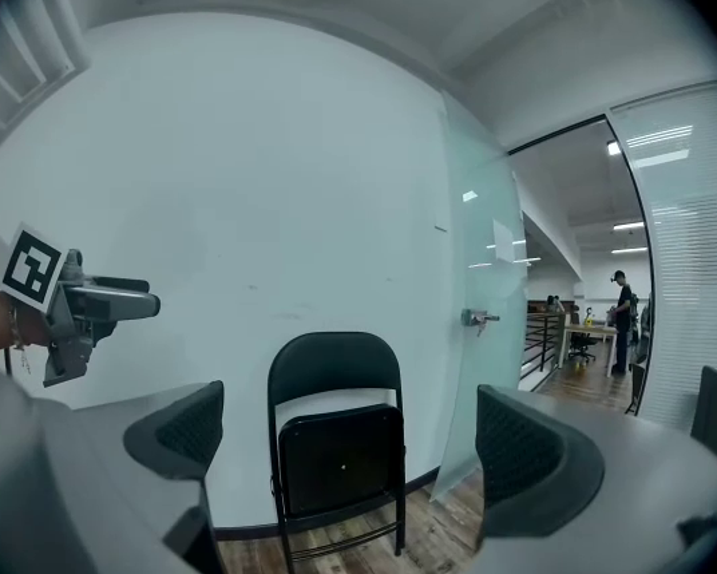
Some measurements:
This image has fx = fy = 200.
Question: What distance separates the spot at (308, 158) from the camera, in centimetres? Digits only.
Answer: 63.6

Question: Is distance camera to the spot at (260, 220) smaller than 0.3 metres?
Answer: no

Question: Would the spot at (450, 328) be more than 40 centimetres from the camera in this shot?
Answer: yes

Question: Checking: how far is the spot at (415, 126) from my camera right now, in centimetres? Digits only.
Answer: 90.6

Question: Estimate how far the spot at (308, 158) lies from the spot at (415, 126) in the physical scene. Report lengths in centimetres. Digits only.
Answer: 68.3

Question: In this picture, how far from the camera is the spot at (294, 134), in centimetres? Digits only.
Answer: 61.3

